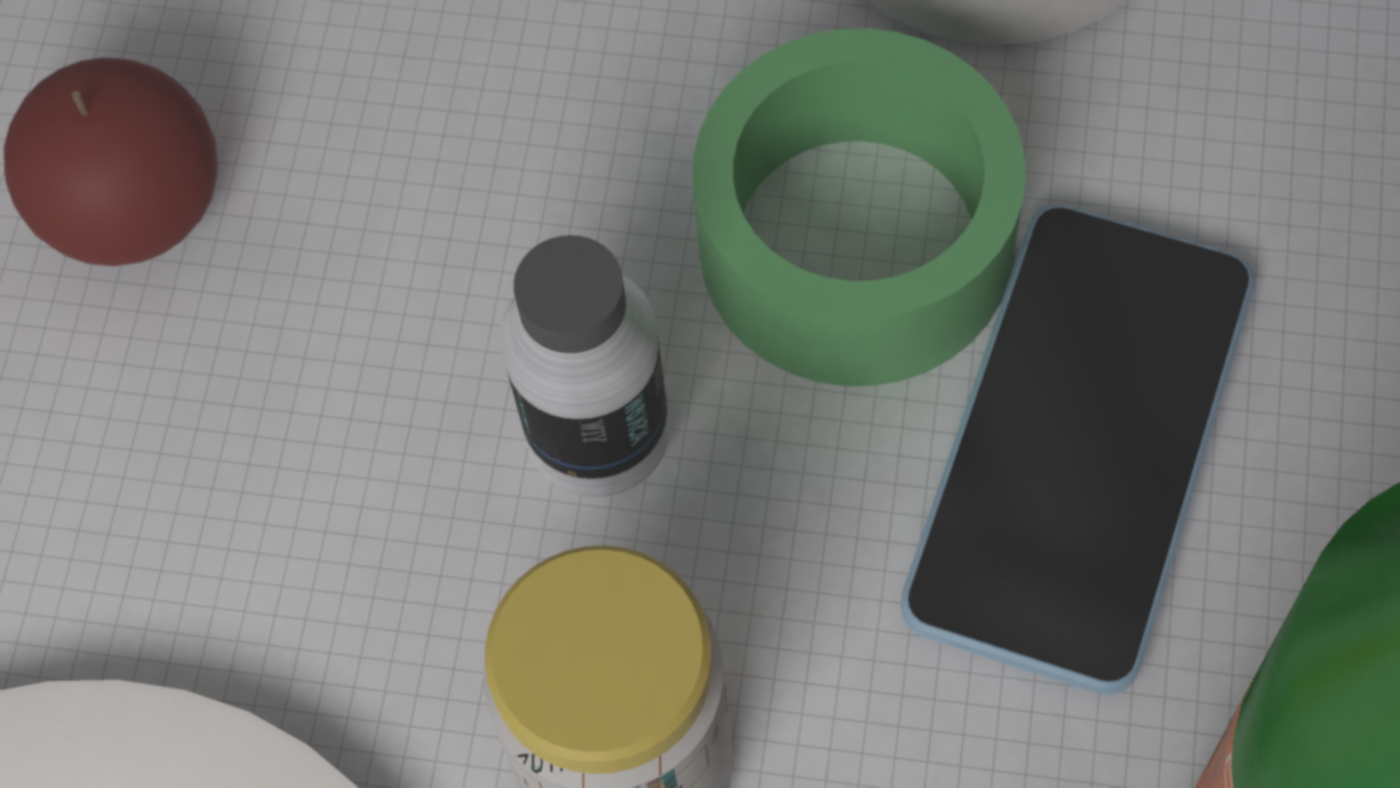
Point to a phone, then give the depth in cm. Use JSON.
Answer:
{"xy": [1079, 449], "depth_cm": 72.9}

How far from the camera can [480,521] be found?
737mm

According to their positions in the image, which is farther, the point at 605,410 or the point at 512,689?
the point at 605,410

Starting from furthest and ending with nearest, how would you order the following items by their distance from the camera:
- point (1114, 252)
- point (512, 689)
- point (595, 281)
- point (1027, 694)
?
point (1114, 252)
point (1027, 694)
point (595, 281)
point (512, 689)

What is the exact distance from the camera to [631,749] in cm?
59.5

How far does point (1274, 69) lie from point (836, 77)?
0.499 ft

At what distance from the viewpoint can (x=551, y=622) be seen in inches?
23.97

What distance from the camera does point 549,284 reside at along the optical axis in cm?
65.7

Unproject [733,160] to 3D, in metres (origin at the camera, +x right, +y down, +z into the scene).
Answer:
(0.010, -0.071, 0.731)

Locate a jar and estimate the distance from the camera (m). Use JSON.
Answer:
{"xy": [607, 676], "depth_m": 0.602}

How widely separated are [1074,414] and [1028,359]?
0.90 inches

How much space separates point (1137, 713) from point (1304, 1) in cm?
25.5

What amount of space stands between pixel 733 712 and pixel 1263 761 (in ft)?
0.767

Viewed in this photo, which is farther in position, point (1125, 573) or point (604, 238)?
point (604, 238)

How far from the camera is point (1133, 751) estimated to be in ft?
2.291

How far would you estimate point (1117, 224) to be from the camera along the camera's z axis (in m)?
0.761

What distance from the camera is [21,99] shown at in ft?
2.649

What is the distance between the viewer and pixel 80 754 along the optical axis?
2.291ft

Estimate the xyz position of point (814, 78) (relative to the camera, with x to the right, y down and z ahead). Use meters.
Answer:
(0.036, -0.098, 0.748)
